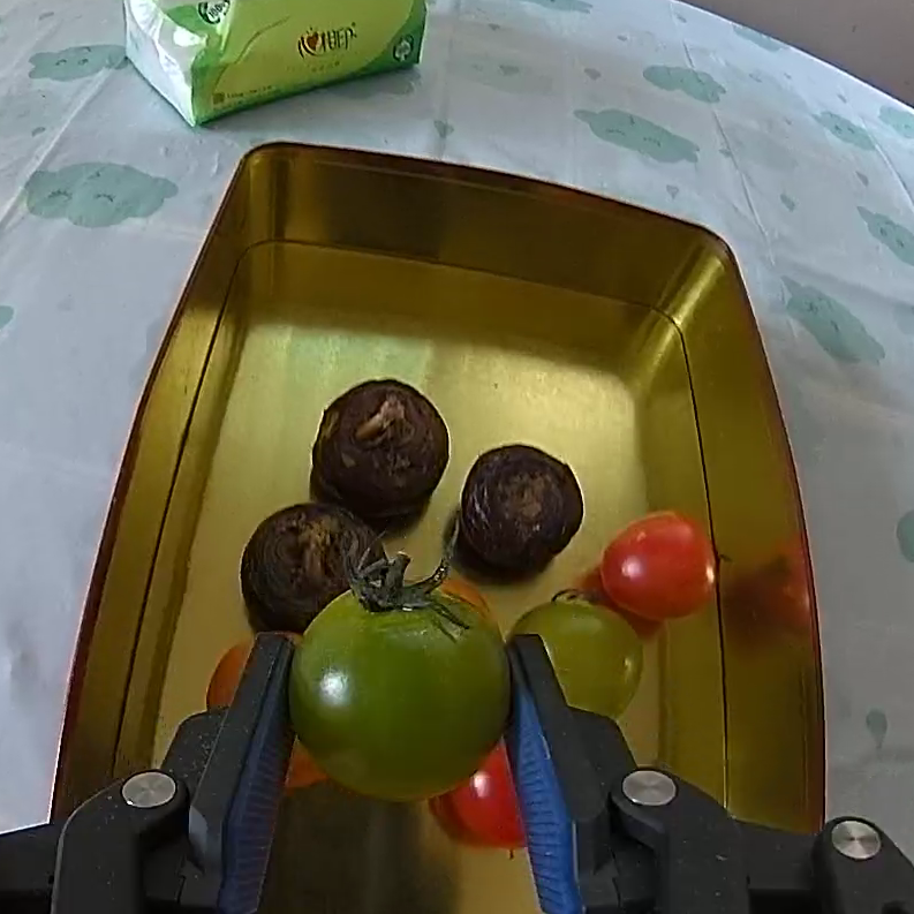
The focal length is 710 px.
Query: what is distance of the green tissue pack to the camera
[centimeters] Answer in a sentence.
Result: That's 26.3 centimeters.
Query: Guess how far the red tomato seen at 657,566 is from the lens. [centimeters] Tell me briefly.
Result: Around 19.0 centimeters.
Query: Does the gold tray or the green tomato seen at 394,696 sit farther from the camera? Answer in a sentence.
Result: The more distant is the gold tray.
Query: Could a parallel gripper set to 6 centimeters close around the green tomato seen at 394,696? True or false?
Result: True.
